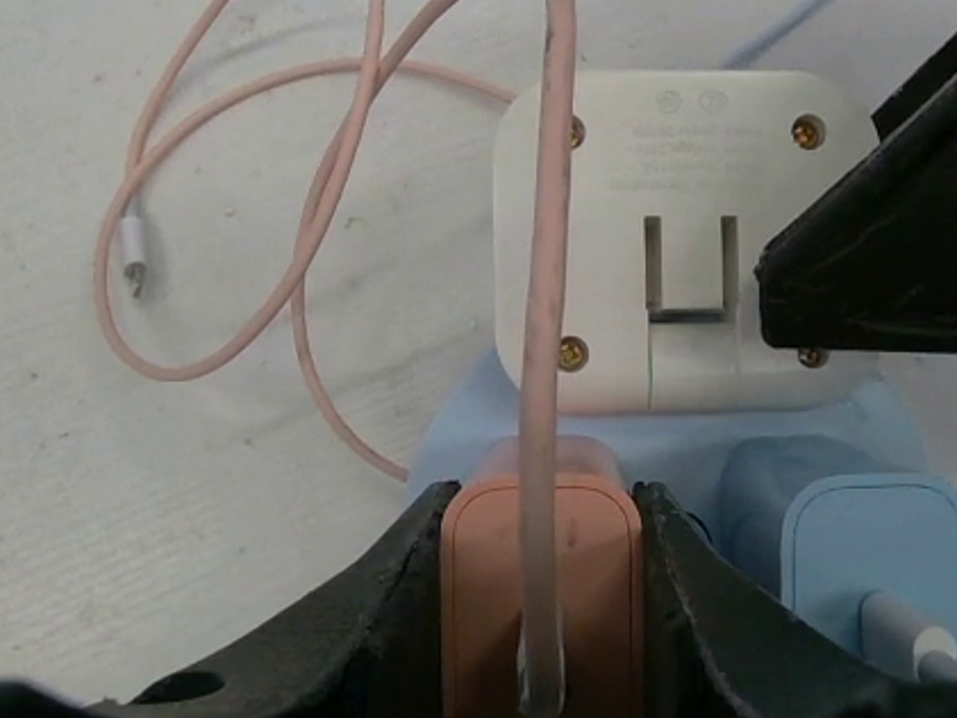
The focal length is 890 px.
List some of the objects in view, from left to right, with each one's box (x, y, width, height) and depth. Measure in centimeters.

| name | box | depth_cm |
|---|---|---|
| light blue plastic base | [409, 352, 516, 191] | 15.3 |
| white power adapter | [493, 70, 384, 344] | 14.3 |

